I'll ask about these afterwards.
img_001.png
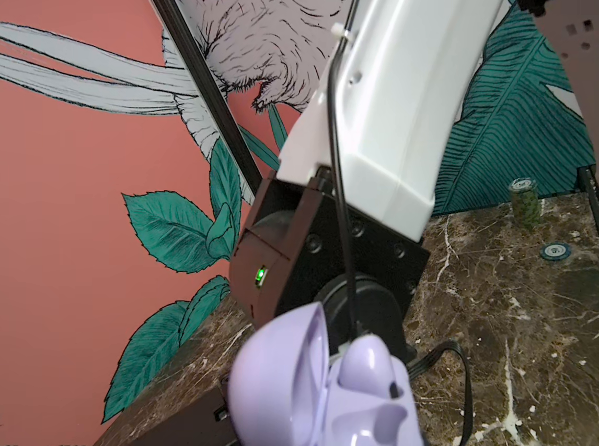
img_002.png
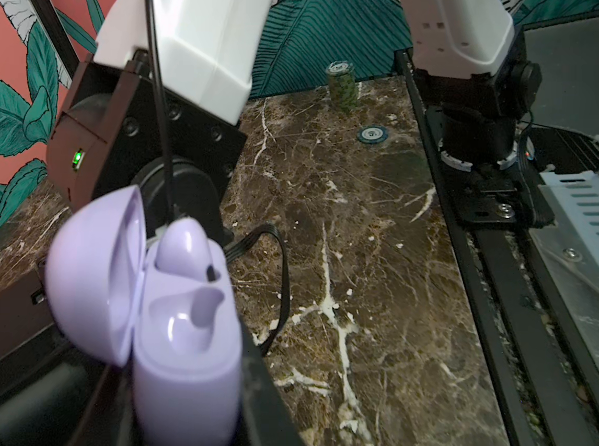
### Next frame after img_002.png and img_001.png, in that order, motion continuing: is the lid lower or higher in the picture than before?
lower

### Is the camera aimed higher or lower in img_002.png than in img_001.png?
lower

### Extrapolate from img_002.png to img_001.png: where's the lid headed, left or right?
right

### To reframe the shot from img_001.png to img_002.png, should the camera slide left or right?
right

